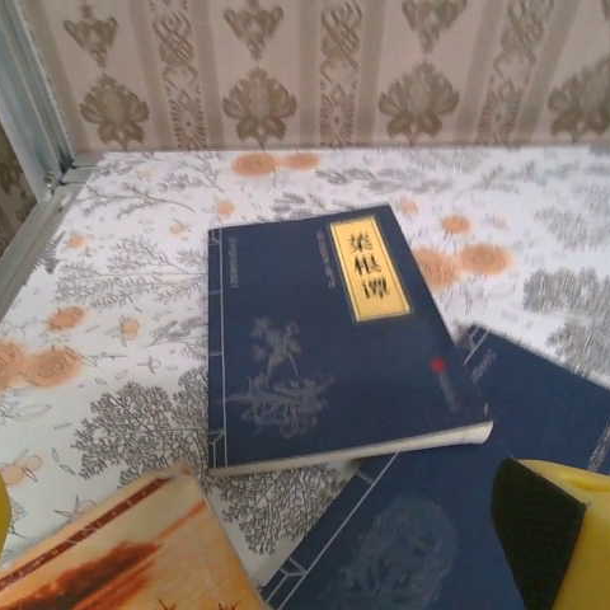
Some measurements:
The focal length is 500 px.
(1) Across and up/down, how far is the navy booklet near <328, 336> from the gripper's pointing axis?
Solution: Right by 4.5 centimeters; down by 6.3 centimeters.
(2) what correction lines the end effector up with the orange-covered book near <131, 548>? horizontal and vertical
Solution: Left by 4.6 centimeters; down by 9.7 centimeters.
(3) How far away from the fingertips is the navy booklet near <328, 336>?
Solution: 18.8 centimeters.
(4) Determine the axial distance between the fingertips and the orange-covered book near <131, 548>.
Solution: 6.2 centimeters.
